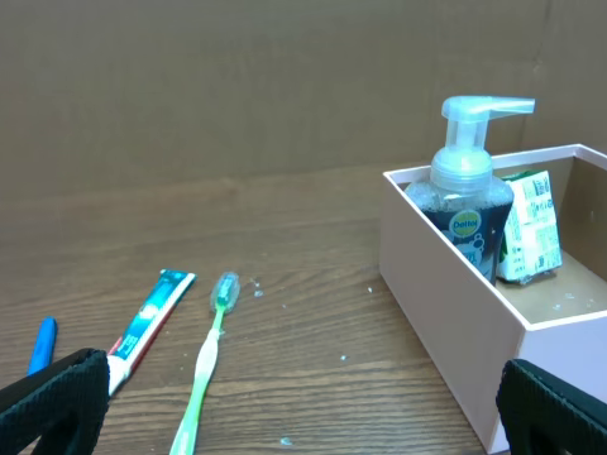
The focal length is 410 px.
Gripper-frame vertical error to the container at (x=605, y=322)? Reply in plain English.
It's 5.2 cm down.
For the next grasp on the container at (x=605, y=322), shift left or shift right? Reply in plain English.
Right.
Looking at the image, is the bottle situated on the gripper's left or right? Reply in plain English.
Going by the photo, right.
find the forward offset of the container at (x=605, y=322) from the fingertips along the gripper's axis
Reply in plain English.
The container at (x=605, y=322) is 8.2 cm ahead.
